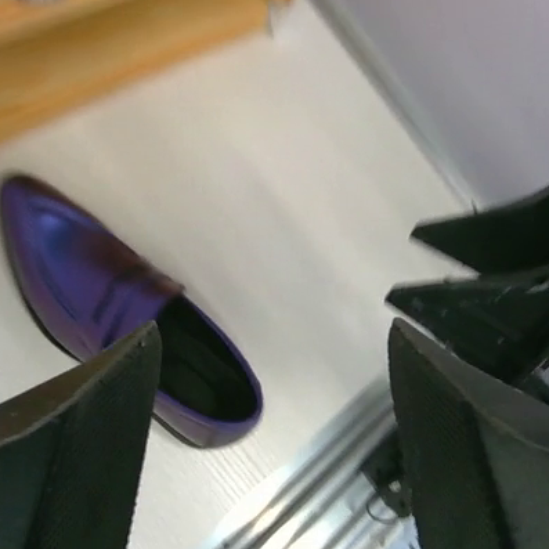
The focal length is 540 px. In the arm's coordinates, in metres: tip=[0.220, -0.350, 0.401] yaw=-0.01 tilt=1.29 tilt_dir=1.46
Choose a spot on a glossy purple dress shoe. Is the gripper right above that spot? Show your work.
Glossy purple dress shoe: at (89, 288)
Where the gripper would land: (129, 441)
Gap right in the image ≈ -0.050 m
Gap up in the image ≈ 0.115 m
Image right, in the arm's axes = (cos(yaw), sin(yaw)) = (cos(-0.01), sin(-0.01)) = (1.000, -0.010)
Image up, in the arm's axes = (-sin(yaw), cos(yaw)) = (0.010, 1.000)
Move = gap right · image right + gap up · image up = -0.050 · (1.000, -0.010) + 0.115 · (0.010, 1.000) = (-0.049, 0.116) m
New position = tip + move = (0.220, -0.350) + (-0.049, 0.116) = (0.171, -0.234) m
Length of the move = √((-0.049)² + 0.116²) = 0.126 m
Lined up (within 0.02 m)? 0.126 ≥ 0.02, so no
